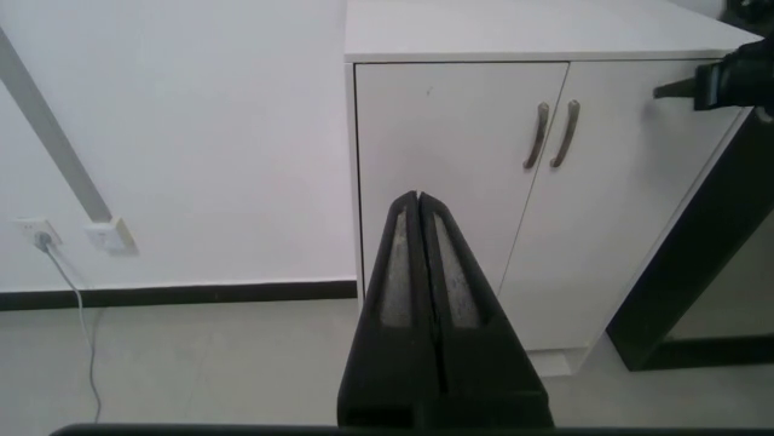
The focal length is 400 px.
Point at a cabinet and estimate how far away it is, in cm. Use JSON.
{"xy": [460, 170], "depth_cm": 44.3}
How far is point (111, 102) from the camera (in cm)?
61.1
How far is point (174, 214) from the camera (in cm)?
76.2
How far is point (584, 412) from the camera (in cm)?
78.5
